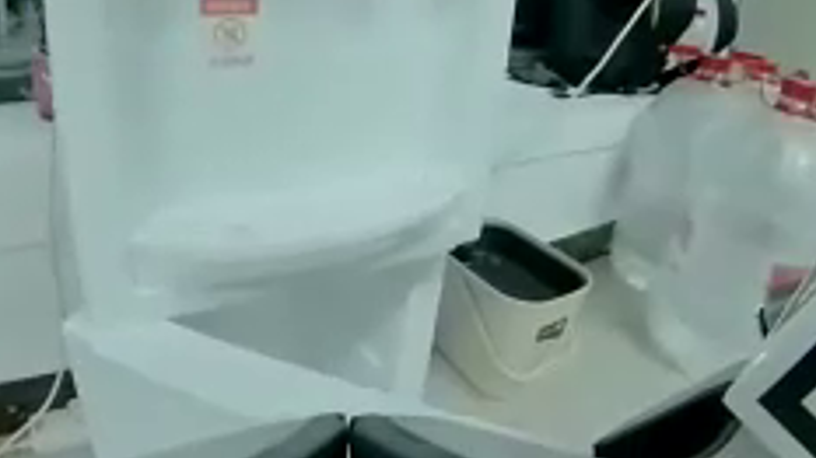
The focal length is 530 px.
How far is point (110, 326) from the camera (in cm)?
28.6
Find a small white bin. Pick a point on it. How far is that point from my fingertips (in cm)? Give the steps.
Where the fingertips would meet: pixel (374, 397), depth ≈ 11.0 cm
Small white bin: pixel (509, 330), depth ≈ 67.8 cm
Ahead = object depth - fingertip depth = 67.8 - 11.0 = 56.8 cm
Right of the fingertips ≈ 22.5 cm
Down from the fingertips ≈ 18.5 cm
Distance = √(ahead² + right² + down²) = √(56.8² + 22.5² + 18.5²) = 63.8 cm
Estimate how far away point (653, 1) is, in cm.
94.1
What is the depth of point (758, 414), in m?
0.103
